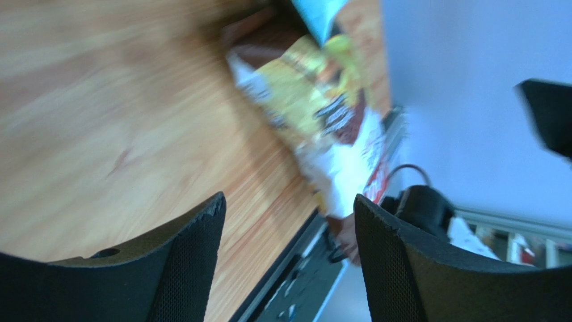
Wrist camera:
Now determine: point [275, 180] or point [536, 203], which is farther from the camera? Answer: Point [536, 203].
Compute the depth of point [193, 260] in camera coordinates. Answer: 0.101 m.
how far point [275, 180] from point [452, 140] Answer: 0.502 m.
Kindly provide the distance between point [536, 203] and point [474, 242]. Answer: 0.354 m.
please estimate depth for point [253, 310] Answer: 0.335 m.
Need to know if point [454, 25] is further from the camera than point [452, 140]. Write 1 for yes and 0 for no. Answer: 0
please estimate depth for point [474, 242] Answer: 0.425 m.
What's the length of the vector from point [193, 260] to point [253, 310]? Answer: 0.270 m.
